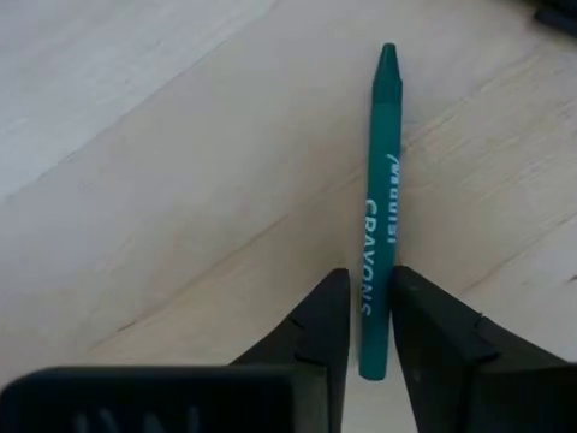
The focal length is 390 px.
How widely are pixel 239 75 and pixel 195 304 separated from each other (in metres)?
0.060

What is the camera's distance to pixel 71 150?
105mm

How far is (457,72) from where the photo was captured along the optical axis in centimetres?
8.9

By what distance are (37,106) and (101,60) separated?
0.020 m

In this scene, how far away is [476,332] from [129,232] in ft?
0.283

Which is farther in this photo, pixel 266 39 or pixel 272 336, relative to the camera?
pixel 266 39

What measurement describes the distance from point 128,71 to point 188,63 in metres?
0.015

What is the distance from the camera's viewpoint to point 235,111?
0.098 m

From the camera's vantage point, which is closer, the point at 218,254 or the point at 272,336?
the point at 272,336

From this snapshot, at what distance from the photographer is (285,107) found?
9.6 centimetres

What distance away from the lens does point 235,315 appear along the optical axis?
105mm

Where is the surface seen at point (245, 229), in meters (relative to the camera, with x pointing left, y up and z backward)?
(0.011, -0.003, -0.102)

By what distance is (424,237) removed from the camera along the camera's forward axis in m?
0.096

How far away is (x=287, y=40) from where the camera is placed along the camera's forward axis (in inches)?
3.68

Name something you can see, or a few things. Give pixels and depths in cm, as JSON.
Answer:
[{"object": "green crayon", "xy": [375, 205], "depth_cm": 9.2}]

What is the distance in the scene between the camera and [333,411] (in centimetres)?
7.0

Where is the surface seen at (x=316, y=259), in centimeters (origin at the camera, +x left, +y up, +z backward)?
(-0.7, -1.1, -10.0)
